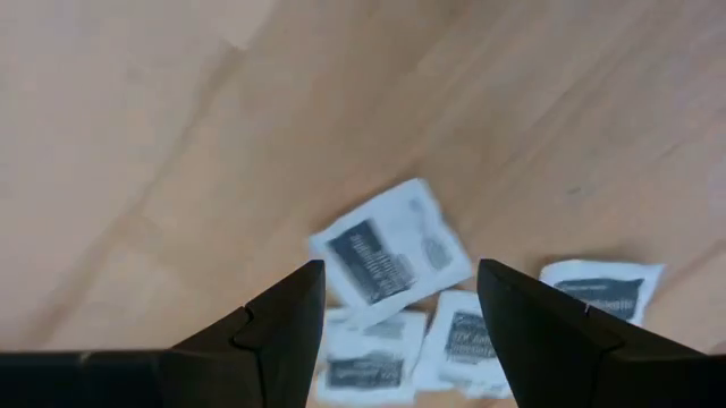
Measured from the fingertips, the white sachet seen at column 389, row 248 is thirty-five millimetres away.
